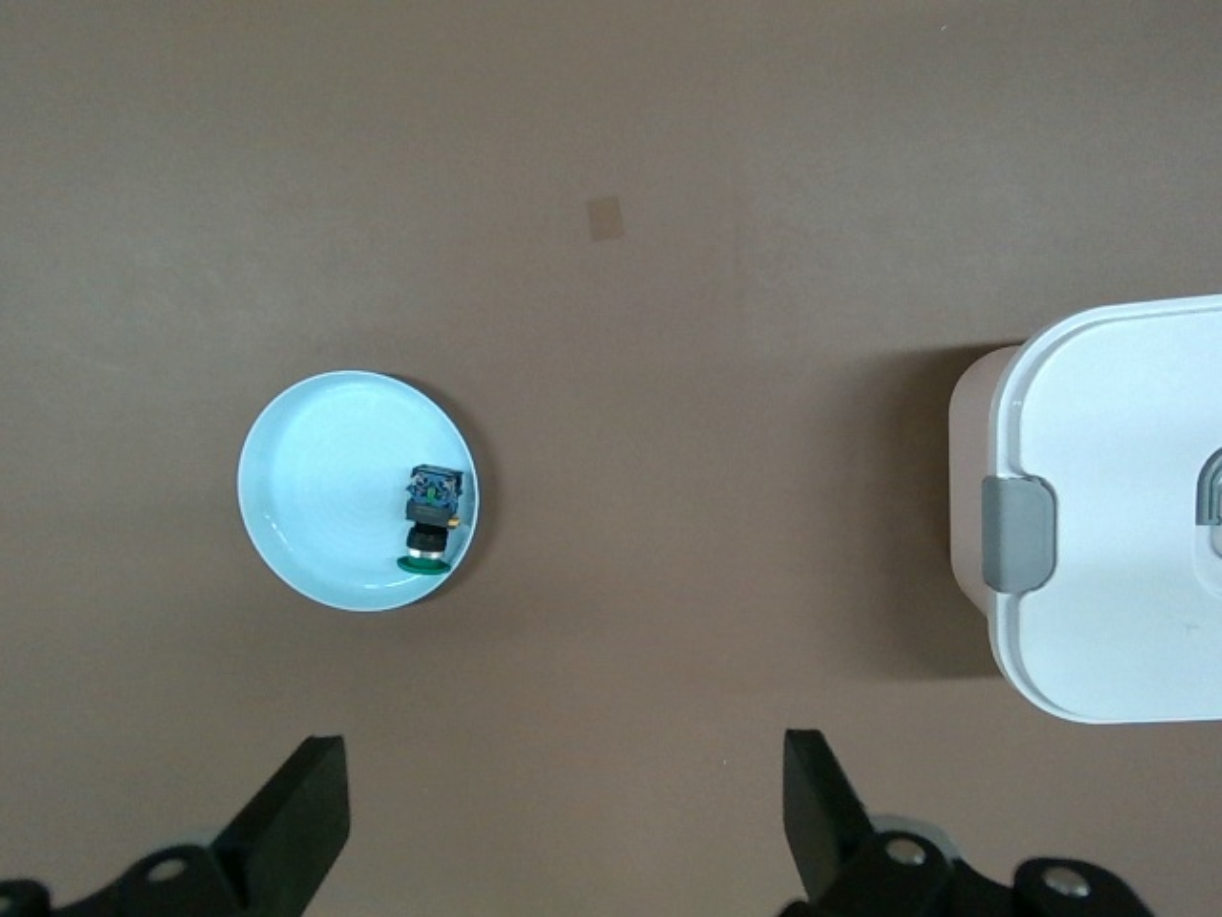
How long is the grey clip at <1020, 541> in actual size? 6.8 cm
What's the camera depth reading for the grey clip at <1020, 541>? 41.3 cm
